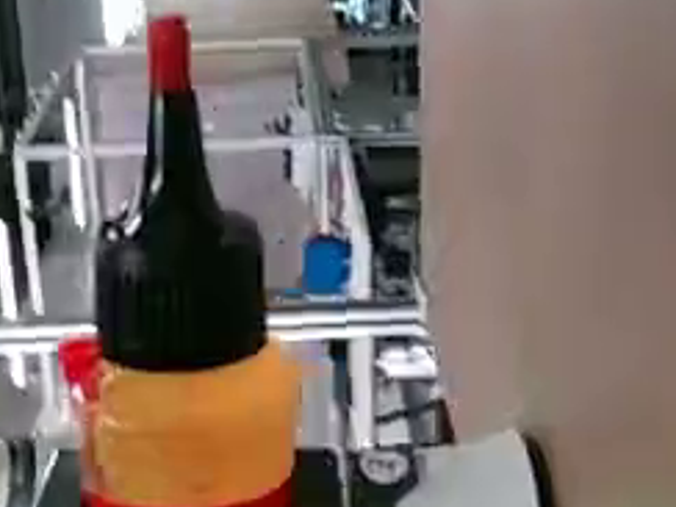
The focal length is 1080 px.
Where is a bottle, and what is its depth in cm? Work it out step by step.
Pixel: (192, 394)
Opposite edges: (90, 394), (298, 400)
Apparent size = sqrt((298 - 90)**2 + (400 - 394)**2) = 208 px
Physical size ~ 2.5 cm
Depth = focal length * physical size / apparent size = 1080 * 2.5 / 208 = 13.0 cm
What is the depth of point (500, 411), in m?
0.968
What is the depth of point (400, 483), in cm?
81.1
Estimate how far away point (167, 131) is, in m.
0.129
